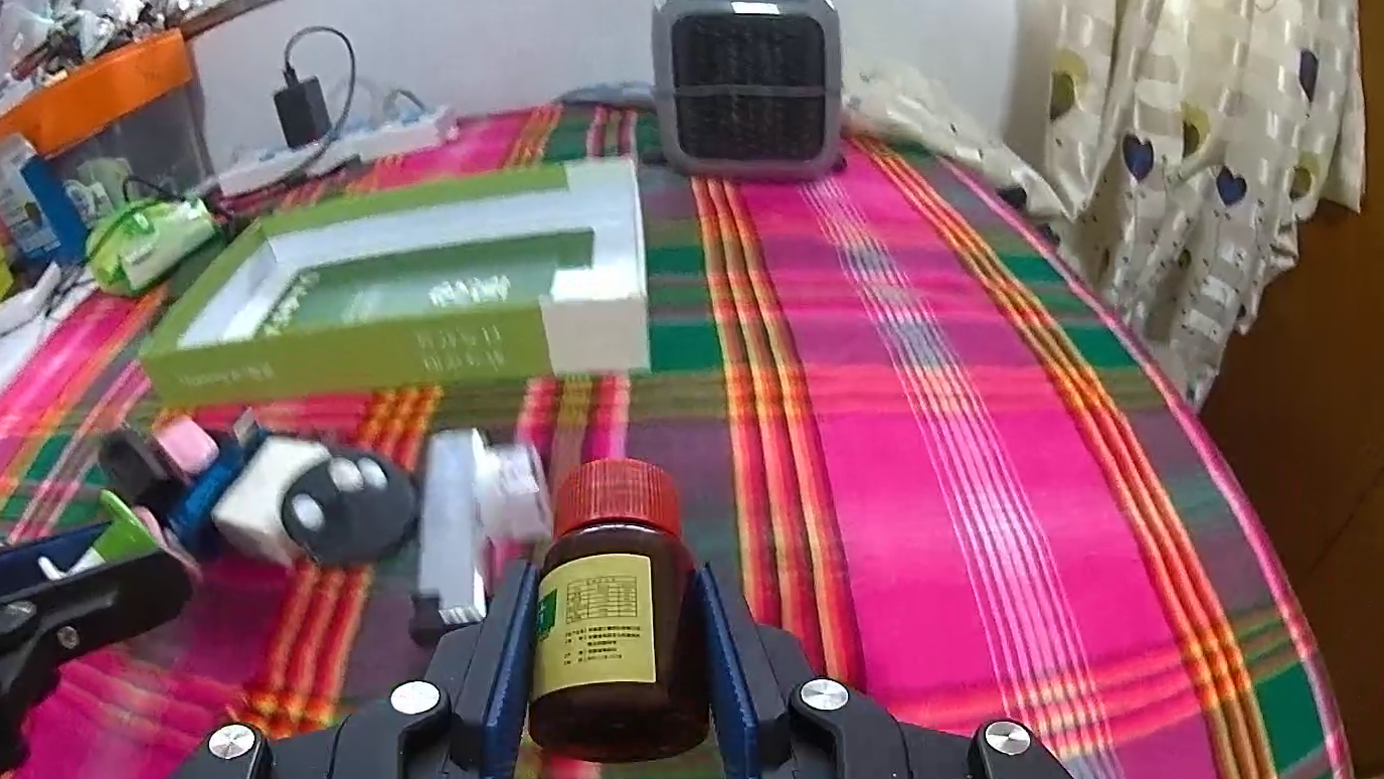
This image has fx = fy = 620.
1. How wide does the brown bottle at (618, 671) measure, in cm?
Around 2.8 cm.
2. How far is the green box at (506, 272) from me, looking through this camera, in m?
Around 0.307 m.
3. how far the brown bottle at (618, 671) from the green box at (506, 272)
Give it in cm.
Around 25.1 cm.
